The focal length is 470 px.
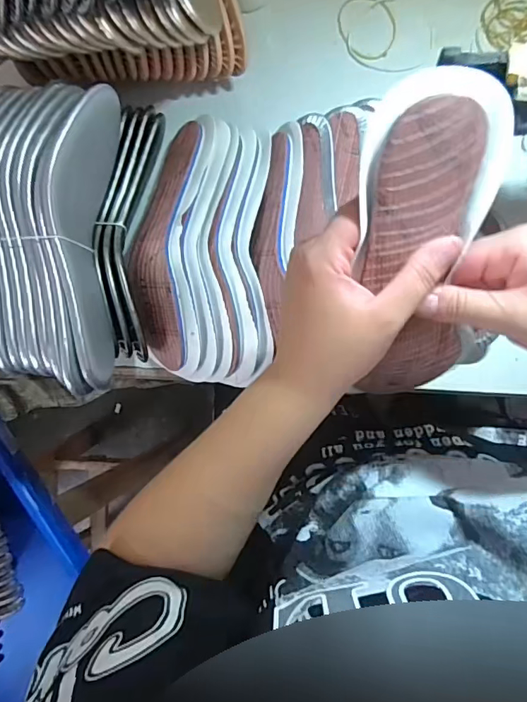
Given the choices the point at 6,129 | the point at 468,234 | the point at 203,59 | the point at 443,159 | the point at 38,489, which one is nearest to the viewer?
the point at 443,159

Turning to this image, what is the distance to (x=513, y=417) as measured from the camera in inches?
19.40

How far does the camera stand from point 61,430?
1.309 m

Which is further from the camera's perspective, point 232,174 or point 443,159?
point 232,174

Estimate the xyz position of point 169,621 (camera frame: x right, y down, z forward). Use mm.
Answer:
(-56, 160, 283)

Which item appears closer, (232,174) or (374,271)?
(374,271)

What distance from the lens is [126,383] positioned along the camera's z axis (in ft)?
4.273

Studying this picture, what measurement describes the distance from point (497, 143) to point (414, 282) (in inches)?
3.17

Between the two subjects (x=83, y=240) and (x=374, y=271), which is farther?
(x=83, y=240)

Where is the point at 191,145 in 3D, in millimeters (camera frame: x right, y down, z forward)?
(-69, -196, 442)

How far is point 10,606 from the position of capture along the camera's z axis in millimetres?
527

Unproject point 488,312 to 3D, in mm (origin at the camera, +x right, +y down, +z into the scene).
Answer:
(124, -22, 261)

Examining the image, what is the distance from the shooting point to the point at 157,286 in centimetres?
42.4

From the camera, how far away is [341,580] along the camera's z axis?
10.14 inches

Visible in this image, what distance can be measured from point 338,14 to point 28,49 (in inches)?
11.52

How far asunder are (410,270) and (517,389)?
248mm

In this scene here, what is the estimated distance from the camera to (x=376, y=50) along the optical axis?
45.5 cm

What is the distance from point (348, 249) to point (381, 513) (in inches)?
7.19

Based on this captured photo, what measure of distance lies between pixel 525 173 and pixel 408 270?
272mm

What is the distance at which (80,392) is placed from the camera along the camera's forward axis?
1.228ft

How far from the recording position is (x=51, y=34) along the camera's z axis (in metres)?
0.365

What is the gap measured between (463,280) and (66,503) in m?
0.776

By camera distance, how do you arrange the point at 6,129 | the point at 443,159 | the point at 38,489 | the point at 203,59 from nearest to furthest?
1. the point at 443,159
2. the point at 6,129
3. the point at 203,59
4. the point at 38,489
